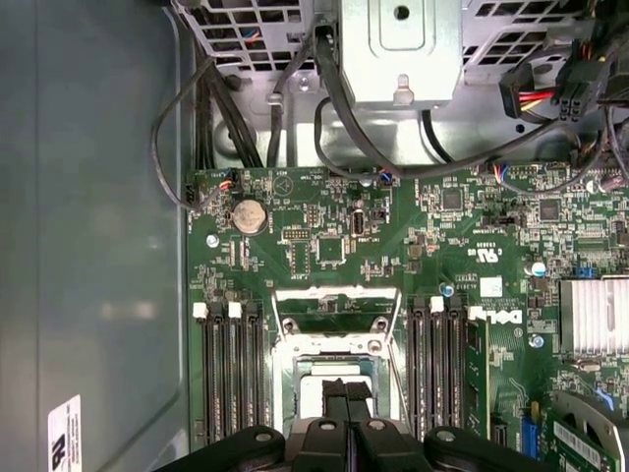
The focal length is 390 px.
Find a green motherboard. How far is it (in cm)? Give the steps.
Position in the image: (457, 261)
Endpoints: (195, 319), (565, 319)
Apparent size = 565 - 195 = 370 px
Physical size ≈ 21.9 cm
Depth = focal length * physical size / apparent size = 390 * 21.9 / 370 = 23.1 cm
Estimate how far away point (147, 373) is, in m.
0.192
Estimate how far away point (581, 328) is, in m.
0.218
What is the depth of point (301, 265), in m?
0.238
